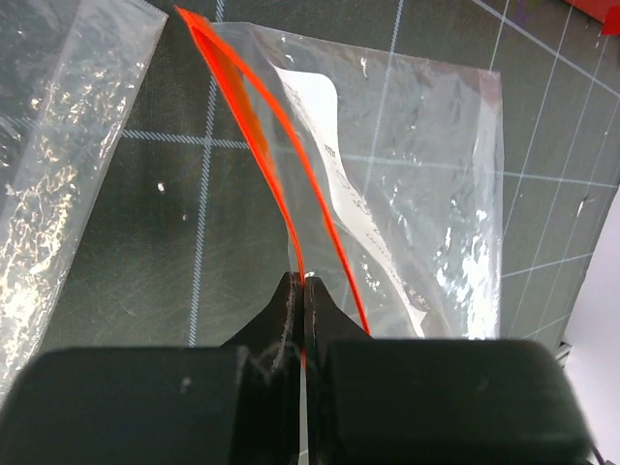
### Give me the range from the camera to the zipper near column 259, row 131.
Approximately 0.175 metres

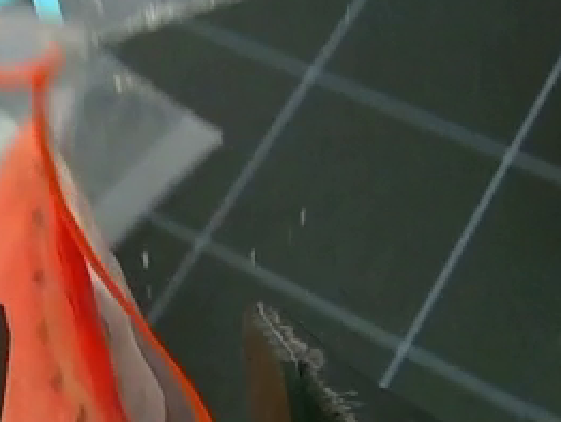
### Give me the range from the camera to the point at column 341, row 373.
Approximately 0.111 metres

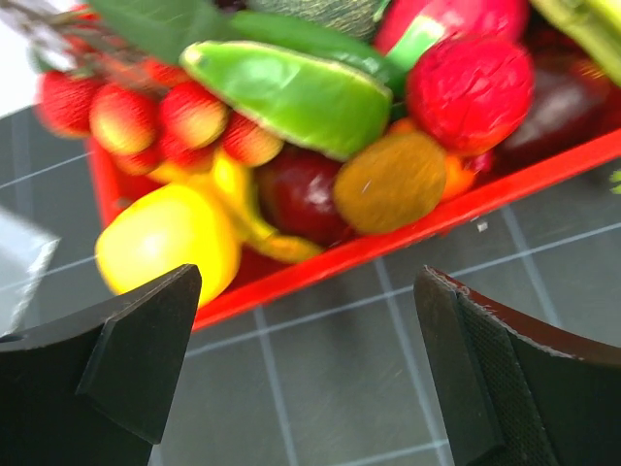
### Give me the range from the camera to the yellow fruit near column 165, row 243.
Approximately 0.201 metres

